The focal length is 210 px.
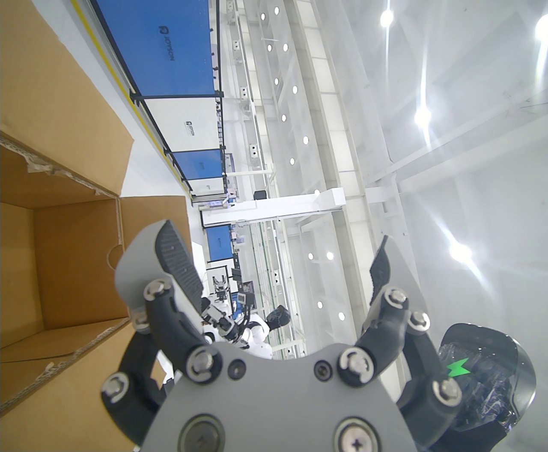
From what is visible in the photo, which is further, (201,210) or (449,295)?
(201,210)

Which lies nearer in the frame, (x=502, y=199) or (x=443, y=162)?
(x=502, y=199)

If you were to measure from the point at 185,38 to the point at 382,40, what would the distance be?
14.125 ft

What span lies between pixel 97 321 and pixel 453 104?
193.32 inches

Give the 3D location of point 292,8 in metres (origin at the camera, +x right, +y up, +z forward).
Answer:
(0.357, 6.590, 5.802)

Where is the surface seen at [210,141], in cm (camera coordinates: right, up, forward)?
(-116.9, 143.9, 343.5)

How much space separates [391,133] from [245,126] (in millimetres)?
4808

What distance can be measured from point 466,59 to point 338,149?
2.877 meters

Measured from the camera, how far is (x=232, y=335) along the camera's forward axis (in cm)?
59.5

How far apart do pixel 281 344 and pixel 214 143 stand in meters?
6.567

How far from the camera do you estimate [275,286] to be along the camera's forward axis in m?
7.589

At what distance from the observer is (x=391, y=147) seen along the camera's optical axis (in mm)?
4417

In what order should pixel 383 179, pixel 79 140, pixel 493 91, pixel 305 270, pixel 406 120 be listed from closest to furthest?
pixel 79 140 < pixel 493 91 < pixel 406 120 < pixel 383 179 < pixel 305 270

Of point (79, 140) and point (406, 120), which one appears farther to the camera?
point (406, 120)

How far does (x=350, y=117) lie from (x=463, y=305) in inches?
191.37

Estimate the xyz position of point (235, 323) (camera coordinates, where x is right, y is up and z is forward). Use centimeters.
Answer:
(-13.3, -29.4, 60.5)

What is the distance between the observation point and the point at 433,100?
11.585 ft

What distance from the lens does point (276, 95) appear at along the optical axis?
24.675 feet

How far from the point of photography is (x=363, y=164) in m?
5.185

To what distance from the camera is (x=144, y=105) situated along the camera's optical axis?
2446 mm

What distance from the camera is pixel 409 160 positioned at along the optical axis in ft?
13.382

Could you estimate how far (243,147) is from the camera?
7032 millimetres

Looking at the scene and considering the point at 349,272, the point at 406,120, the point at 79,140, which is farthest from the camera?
the point at 349,272
